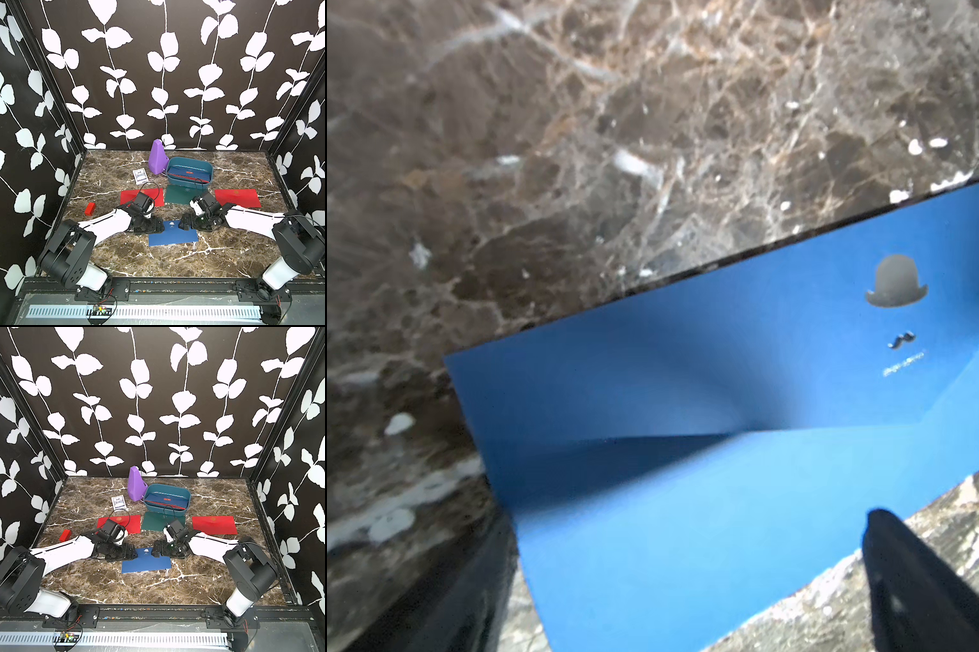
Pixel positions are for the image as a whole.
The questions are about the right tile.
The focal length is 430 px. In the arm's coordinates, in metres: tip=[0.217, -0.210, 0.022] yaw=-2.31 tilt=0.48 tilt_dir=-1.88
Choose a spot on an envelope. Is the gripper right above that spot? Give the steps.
Envelope: at (739, 445)
Going straight down, the gripper lands at: (653, 484)
Offset right in the image ≈ 0.026 m
Offset up in the image ≈ 0.003 m
Image right, in the arm's axes = (cos(yaw), sin(yaw)) = (cos(-2.31), sin(-2.31)) = (-0.674, -0.739)
Image up, in the arm's axes = (-sin(yaw), cos(yaw)) = (0.739, -0.674)
Move = offset right × image right + offset up × image up = 0.026 × (-0.674, -0.739) + 0.003 × (0.739, -0.674) = (-0.015, -0.021) m
Goal = tip + move = (0.217, -0.210) + (-0.015, -0.021) = (0.202, -0.231) m
Length of the move = √((-0.015)² + (-0.021)²) = 0.026 m
Lined up (within 0.02 m)? 0.026 ≥ 0.02, so no
